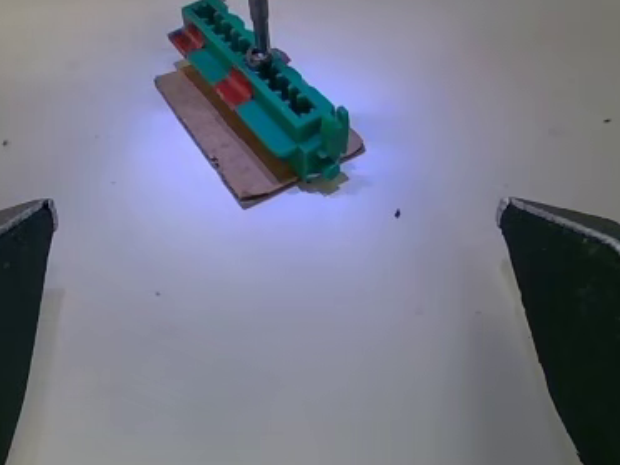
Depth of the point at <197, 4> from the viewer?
0.140 m
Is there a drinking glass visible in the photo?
No, there is none
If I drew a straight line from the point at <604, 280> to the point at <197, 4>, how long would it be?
0.100 m
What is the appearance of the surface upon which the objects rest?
A plain, whitish surface with small dark specks
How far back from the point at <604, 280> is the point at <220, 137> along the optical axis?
0.055 m
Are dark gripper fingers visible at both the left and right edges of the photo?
Yes, at both edges
